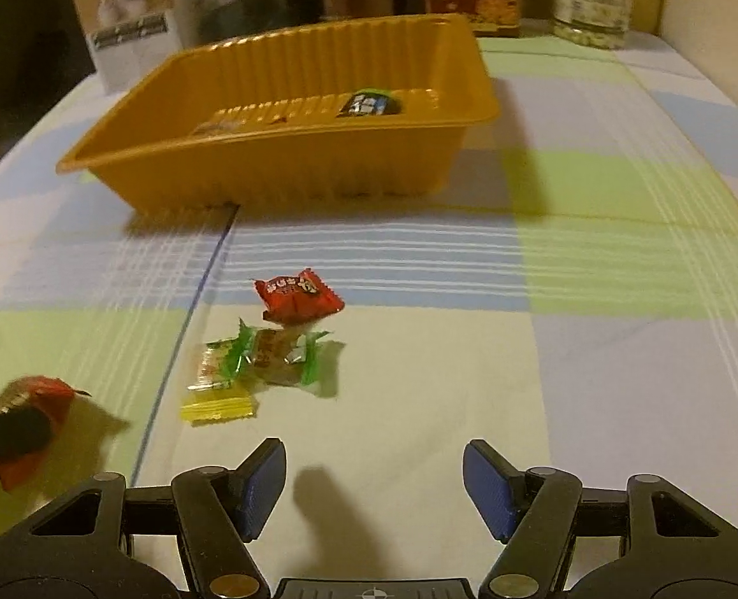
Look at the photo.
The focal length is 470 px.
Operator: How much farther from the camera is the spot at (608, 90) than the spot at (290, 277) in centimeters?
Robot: roughly 14.5 centimeters
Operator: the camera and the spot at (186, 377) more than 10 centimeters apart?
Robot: yes
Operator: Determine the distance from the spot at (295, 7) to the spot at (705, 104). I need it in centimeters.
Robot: roughly 45.4 centimeters
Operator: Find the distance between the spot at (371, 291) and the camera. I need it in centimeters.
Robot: roughly 23.3 centimeters
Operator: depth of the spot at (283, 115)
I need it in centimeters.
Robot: roughly 38.5 centimeters
